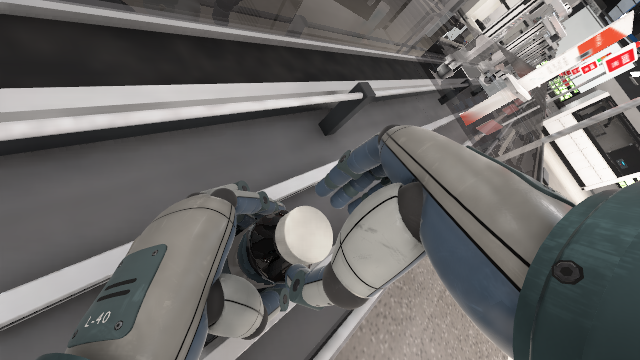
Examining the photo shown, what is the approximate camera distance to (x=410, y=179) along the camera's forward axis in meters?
0.09

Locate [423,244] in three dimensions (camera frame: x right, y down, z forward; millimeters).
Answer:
(32, 20, 72)

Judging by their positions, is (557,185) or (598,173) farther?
(598,173)

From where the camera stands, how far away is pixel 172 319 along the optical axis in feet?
0.31

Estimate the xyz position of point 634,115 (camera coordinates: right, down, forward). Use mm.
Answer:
(13032, -2673, 9755)

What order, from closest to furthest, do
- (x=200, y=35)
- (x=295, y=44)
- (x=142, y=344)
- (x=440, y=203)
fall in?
(x=440, y=203) < (x=142, y=344) < (x=200, y=35) < (x=295, y=44)

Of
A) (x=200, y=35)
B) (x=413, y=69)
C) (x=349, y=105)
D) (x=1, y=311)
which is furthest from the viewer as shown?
(x=413, y=69)

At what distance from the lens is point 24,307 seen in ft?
0.53

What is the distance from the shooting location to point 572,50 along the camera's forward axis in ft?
2.53

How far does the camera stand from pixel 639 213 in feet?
0.12

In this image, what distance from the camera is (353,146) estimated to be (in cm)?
51.2

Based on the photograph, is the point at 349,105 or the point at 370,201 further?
the point at 349,105

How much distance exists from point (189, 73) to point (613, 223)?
356 millimetres

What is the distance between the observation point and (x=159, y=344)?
0.295 feet

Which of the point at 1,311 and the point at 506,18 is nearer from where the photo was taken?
the point at 1,311

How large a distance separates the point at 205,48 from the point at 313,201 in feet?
0.88

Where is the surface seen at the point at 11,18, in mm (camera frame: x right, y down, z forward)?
(-274, -144, 209)

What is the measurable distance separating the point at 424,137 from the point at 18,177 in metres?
0.33

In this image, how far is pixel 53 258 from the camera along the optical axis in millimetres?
201

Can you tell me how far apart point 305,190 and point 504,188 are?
33.4cm

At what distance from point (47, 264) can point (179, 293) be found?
0.638ft

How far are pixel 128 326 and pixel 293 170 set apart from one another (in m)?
0.31

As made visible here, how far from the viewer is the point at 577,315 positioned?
0.118ft
